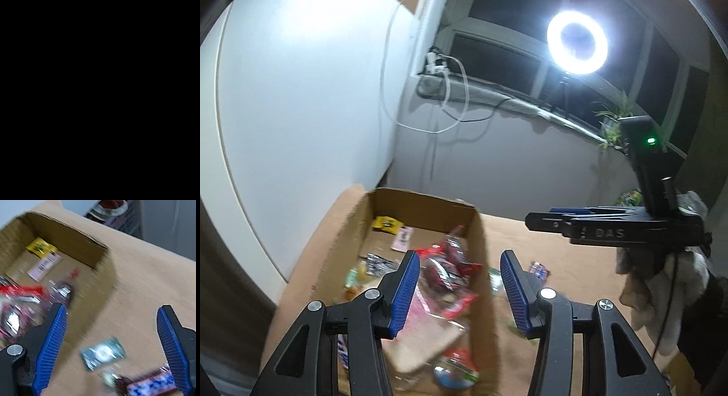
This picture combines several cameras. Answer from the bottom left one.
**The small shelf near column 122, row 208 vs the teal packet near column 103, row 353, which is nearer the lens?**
the teal packet

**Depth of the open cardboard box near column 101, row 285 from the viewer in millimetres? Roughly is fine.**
approximately 223 millimeters

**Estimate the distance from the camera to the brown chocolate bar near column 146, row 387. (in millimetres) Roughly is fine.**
approximately 190 millimeters

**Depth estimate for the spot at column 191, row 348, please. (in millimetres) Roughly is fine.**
approximately 81 millimeters

